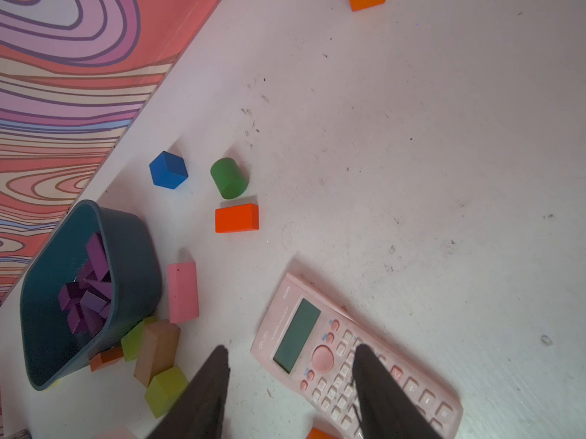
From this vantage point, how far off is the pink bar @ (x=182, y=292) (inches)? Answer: It's about 11.0 in away.
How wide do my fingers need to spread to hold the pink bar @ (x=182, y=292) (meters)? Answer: That'd be about 0.032 m.
